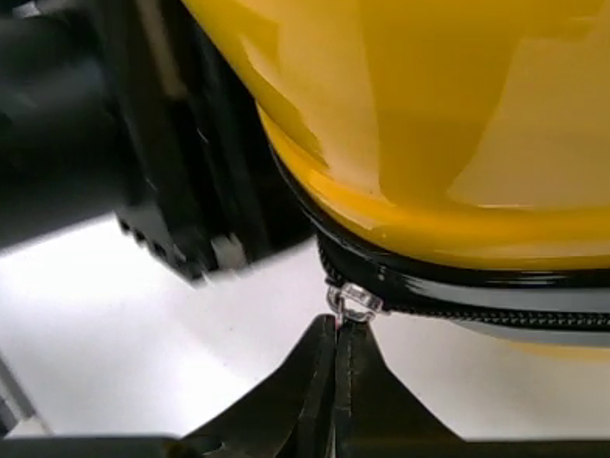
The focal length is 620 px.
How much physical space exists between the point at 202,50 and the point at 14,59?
4.2cm

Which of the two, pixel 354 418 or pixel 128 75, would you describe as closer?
pixel 354 418

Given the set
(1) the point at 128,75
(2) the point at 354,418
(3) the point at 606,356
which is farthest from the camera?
(3) the point at 606,356

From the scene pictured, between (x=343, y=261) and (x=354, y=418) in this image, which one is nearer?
(x=354, y=418)

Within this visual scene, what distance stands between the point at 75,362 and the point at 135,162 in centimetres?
20.6

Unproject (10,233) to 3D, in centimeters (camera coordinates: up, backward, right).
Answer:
(-0.1, -15.6, -7.1)

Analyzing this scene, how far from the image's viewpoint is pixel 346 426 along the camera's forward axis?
8.0 centimetres

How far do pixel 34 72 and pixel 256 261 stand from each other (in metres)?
0.070

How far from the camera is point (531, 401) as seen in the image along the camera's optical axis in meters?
0.220

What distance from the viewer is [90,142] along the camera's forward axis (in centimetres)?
15.2

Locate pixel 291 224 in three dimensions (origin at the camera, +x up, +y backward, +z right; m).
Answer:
(0.001, -0.174, -0.004)

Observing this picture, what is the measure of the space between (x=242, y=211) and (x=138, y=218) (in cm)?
3.3

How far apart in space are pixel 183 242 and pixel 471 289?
76 mm

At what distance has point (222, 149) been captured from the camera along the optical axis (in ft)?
0.519

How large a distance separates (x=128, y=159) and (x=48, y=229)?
28 mm

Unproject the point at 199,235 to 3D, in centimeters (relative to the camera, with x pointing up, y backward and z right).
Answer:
(-0.2, -15.9, -2.7)

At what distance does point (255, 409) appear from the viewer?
3.50 inches

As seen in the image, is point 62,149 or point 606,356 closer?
point 62,149

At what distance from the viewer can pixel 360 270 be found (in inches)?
5.07

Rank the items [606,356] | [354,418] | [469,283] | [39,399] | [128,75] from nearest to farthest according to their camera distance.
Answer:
[354,418]
[469,283]
[128,75]
[606,356]
[39,399]

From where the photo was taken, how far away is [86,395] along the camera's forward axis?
317mm

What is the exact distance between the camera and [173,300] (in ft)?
1.032

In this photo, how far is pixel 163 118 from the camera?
0.149 metres
